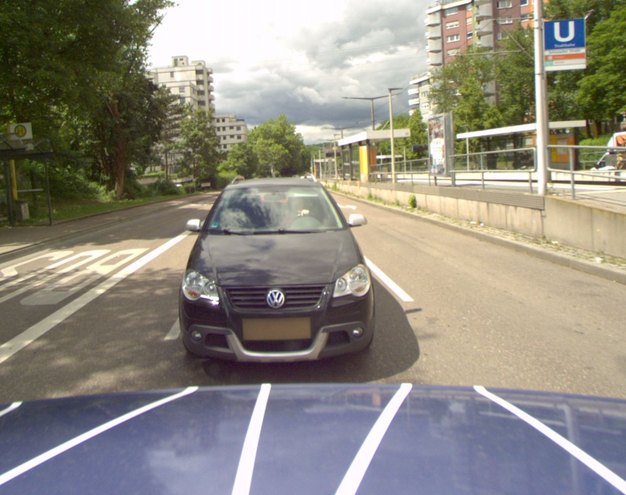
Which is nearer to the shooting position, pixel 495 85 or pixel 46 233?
pixel 46 233

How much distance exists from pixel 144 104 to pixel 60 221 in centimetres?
1572

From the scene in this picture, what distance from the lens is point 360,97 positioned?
4420 centimetres

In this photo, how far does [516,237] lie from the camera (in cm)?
904

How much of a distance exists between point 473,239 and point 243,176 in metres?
61.5

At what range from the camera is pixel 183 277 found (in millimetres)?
3455

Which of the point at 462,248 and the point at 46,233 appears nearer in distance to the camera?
the point at 462,248

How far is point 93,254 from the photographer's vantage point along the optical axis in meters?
9.12

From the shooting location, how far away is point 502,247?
8.54 metres

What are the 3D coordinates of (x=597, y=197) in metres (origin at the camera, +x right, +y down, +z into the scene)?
(5.45, -1.05, 8.72)

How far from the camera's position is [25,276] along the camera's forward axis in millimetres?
7174

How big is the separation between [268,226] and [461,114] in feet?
177

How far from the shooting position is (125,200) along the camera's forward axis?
26.4m

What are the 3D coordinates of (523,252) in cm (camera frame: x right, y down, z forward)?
(361, 1, 789)

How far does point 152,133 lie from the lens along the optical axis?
2699cm

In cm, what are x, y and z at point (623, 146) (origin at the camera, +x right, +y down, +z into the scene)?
(1599, -546, 2312)

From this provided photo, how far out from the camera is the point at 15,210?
1480 centimetres

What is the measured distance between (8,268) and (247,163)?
2382 inches

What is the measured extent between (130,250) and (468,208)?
331 inches

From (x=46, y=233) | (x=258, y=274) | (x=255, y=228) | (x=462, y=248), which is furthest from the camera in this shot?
(x=46, y=233)

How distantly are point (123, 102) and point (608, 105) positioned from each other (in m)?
49.8

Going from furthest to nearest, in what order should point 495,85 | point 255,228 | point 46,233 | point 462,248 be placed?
point 495,85 → point 46,233 → point 462,248 → point 255,228

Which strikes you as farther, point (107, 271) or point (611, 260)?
point (107, 271)
